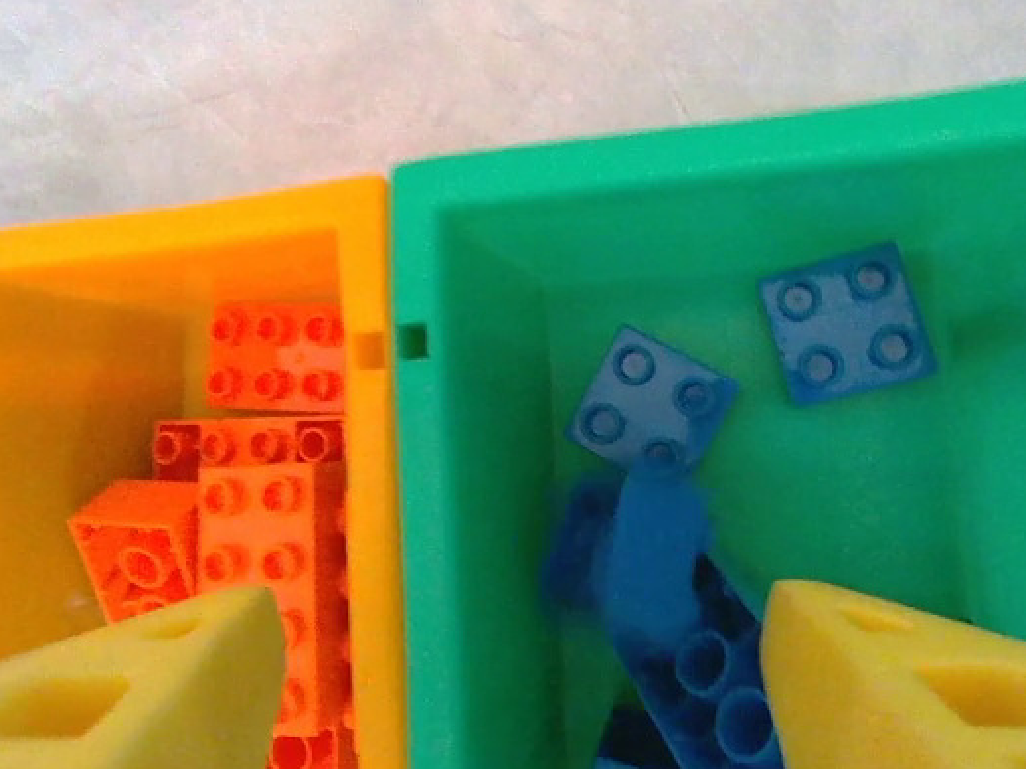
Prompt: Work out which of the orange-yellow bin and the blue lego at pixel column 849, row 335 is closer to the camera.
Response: The blue lego

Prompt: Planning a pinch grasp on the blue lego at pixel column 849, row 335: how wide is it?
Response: 3.0 centimetres

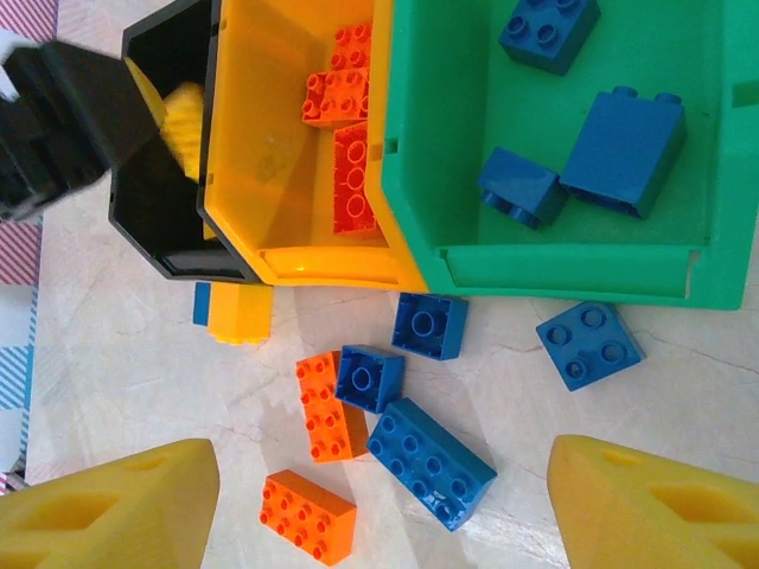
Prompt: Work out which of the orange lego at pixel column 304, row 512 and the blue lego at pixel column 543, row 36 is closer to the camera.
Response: The blue lego

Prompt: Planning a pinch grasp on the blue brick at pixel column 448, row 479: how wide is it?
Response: 3.5 centimetres

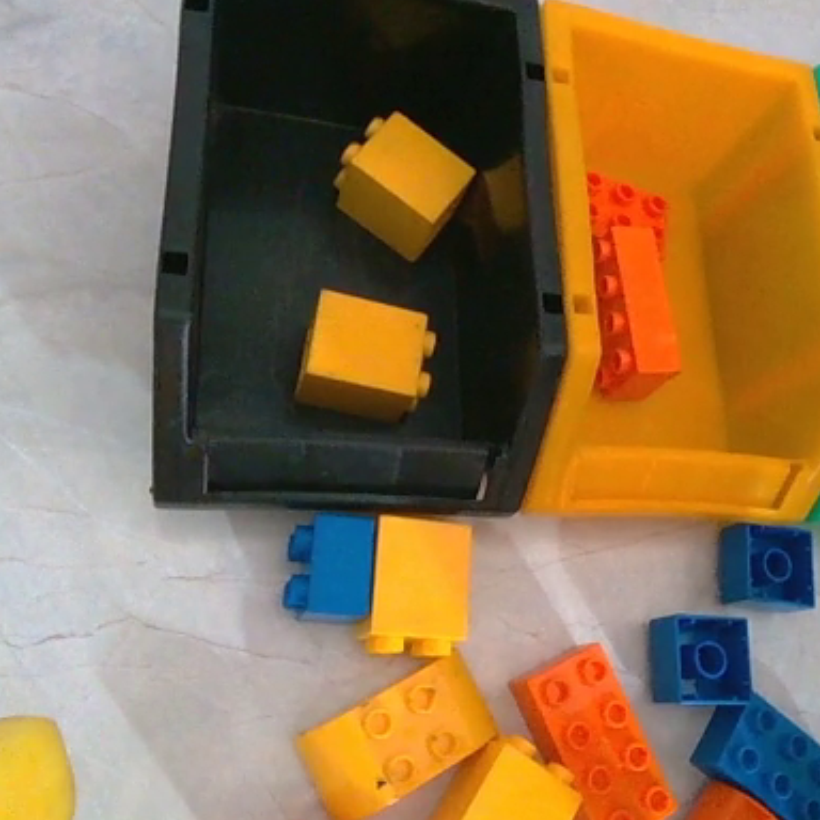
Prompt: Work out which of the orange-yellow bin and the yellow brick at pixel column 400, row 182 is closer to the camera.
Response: The yellow brick

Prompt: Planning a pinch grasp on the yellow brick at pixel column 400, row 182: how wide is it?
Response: 4.6 centimetres

